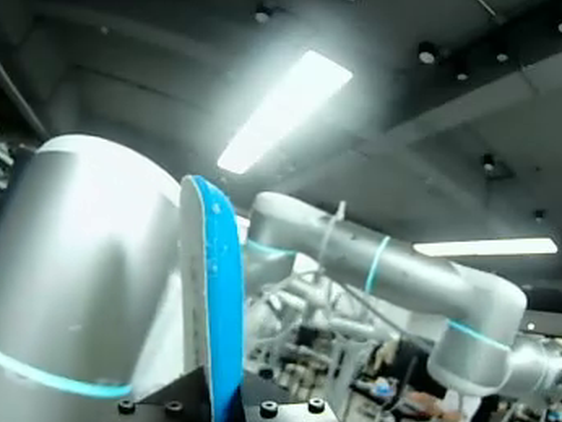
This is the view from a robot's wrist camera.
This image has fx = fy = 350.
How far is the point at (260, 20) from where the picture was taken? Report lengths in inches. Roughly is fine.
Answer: about 86 in
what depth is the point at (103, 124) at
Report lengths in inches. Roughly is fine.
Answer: about 162 in
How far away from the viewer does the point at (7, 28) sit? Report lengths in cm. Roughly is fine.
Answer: about 204 cm
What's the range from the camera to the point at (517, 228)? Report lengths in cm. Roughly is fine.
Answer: about 334 cm
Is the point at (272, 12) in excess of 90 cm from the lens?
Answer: yes
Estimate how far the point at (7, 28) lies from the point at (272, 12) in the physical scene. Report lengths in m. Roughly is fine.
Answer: about 2.36 m
